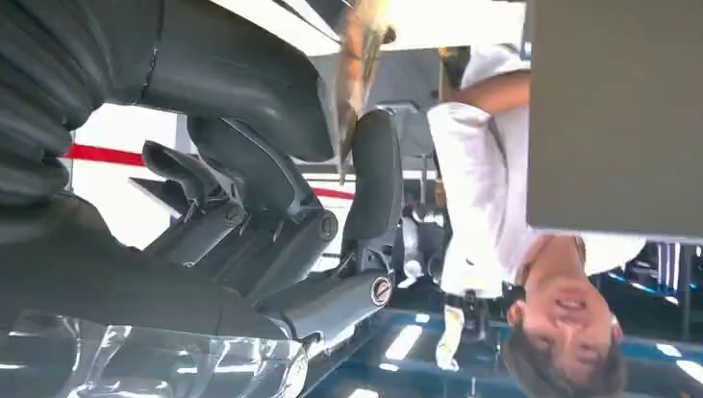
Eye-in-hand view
Report the depth value at the surface at (x=468, y=270). A rough figure will do. Answer: 1.99 meters
Guess how far the surface at (x=460, y=310) is from the lens. A rough figure will do. Answer: 1.98 meters
Find the real distance, not the image one, between the surface at (x=618, y=137) and the surface at (x=540, y=88). A rough figure will do. Answer: 0.06 meters
The surface at (x=549, y=37) is it farther from camera than the surface at (x=618, y=137)? Write 1 for yes and 0 for no. Answer: 1
Find the distance between the surface at (x=592, y=51) and the camera. A rough figure will do. Answer: 0.28 meters
The surface at (x=605, y=134) — depth? A rough figure will do. Answer: 0.25 meters
Camera-to-surface at (x=540, y=88) range? A rough figure will do. Answer: 0.28 meters
